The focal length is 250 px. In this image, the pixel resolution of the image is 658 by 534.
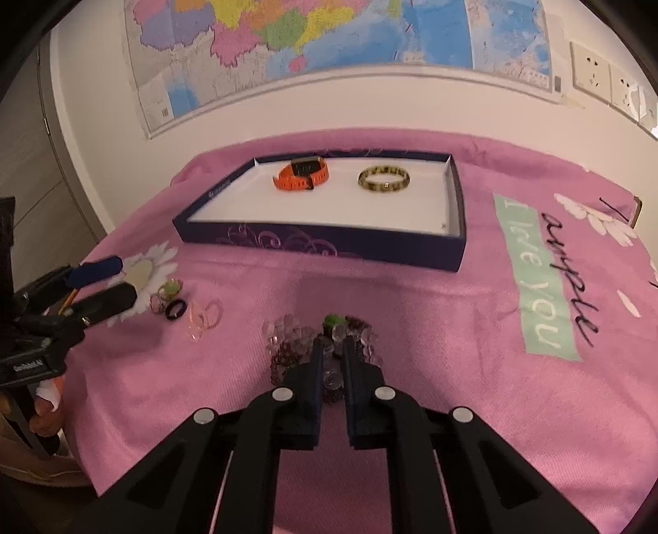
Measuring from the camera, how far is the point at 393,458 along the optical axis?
0.180ft

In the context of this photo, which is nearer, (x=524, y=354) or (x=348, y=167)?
(x=524, y=354)

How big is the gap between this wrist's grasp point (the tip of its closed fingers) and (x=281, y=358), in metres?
0.03

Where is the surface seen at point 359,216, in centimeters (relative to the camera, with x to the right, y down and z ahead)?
(2.8, -6.5, 23.6)

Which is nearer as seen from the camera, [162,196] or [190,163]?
[162,196]

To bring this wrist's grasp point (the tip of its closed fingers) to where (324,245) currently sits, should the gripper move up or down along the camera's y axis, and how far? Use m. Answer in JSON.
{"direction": "up", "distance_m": 0.066}

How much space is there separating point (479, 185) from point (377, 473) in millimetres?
304

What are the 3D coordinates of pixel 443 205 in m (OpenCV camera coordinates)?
(0.117, -0.082, 0.233)

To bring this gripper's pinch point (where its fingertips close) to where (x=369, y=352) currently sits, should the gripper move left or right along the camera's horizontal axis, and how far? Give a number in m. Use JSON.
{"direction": "right", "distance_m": 0.020}

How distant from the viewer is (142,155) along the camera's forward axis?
1.796ft

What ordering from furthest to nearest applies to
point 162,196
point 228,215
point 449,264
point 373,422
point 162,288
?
point 162,196, point 228,215, point 162,288, point 449,264, point 373,422

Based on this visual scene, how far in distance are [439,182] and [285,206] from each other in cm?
18.6

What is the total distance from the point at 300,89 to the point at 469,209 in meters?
0.34

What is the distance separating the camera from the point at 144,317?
18.7cm

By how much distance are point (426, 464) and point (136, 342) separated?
8.90 inches

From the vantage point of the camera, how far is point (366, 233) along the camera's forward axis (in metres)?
0.17

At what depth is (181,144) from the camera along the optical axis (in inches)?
19.18

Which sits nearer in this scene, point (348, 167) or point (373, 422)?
point (373, 422)

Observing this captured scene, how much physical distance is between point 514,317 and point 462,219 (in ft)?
0.27

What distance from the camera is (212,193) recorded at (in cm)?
29.7

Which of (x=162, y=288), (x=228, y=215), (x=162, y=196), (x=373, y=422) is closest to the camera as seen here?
(x=373, y=422)

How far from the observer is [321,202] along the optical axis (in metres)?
0.27

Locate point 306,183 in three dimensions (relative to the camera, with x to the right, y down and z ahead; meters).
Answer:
(-0.029, -0.121, 0.287)

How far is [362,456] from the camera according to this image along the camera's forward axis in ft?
0.32

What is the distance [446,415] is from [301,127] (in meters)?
0.47

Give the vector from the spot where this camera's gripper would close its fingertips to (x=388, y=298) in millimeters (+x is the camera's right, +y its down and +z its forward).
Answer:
(37, -27, 35)

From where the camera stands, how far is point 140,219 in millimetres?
373
